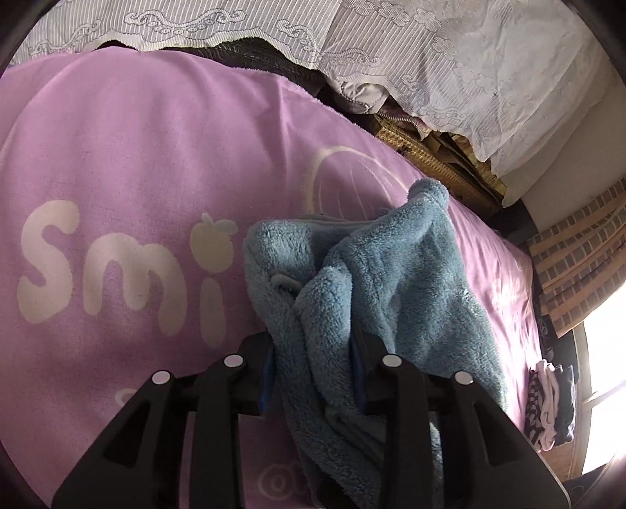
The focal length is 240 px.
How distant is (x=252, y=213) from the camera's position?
0.159 meters

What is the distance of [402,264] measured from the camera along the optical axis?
13.2 cm

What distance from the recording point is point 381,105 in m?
0.368

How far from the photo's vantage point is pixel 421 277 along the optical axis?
0.134 m

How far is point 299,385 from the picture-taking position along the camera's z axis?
0.091 m

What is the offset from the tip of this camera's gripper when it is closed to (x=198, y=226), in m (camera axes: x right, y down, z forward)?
(-0.066, -0.054, 0.002)

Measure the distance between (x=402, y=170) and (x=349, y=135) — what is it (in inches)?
3.49

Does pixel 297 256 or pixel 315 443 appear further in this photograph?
pixel 297 256

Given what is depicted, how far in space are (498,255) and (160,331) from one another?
576 mm

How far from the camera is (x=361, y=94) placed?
34.2cm

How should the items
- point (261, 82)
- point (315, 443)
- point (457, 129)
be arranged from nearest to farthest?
point (315, 443) → point (261, 82) → point (457, 129)

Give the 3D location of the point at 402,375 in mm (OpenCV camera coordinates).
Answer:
(31, 38, 69)

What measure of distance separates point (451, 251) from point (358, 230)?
0.079m

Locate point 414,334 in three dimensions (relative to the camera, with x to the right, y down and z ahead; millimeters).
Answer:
(57, 41, 116)

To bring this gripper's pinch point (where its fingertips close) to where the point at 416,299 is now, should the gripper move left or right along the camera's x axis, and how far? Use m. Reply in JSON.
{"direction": "right", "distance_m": 0.061}

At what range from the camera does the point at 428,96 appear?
32.1cm

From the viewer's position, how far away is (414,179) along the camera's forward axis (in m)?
0.304

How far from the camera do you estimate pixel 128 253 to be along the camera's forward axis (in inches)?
3.93

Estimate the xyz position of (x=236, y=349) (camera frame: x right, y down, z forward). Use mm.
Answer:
(-40, 50, 122)

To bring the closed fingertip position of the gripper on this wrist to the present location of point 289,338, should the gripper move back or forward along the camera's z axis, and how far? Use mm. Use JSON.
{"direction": "back", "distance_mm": 34}

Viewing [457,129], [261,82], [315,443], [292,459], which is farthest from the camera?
[457,129]

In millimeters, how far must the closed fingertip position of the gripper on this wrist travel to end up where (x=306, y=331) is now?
36

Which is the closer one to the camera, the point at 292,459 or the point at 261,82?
the point at 292,459

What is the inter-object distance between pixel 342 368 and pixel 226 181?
0.452 feet

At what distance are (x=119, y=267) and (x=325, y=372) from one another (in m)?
0.111

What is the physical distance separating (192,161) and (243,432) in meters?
0.171

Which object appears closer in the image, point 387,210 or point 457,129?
point 387,210
